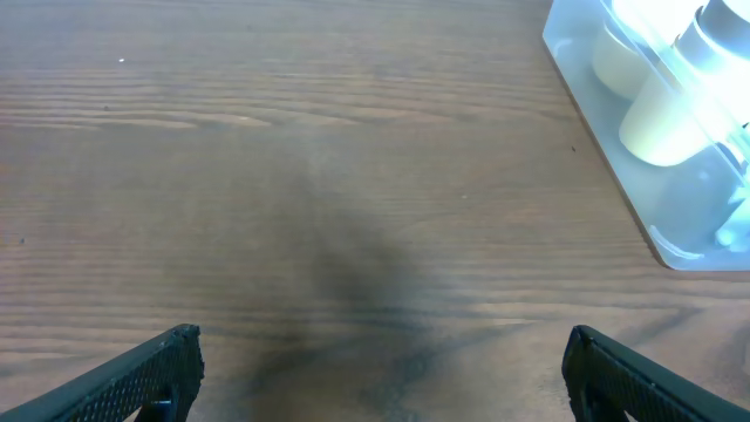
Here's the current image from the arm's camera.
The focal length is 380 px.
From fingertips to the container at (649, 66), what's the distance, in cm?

Approx. 28.0 centimeters.

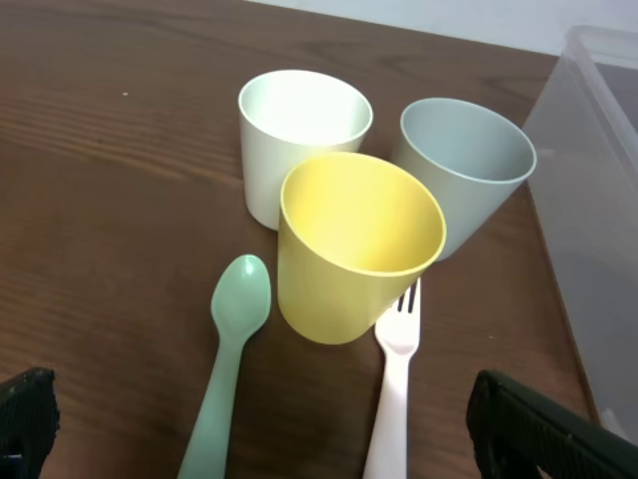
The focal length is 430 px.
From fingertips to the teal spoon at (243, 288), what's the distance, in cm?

Approx. 15.6 centimeters.

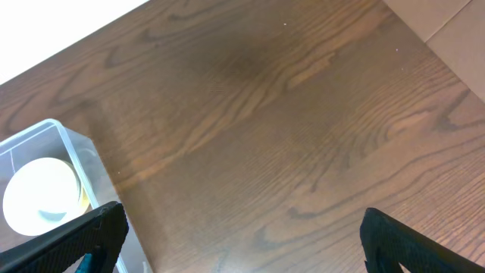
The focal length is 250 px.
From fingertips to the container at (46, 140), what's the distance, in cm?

Approx. 44.9 centimeters.

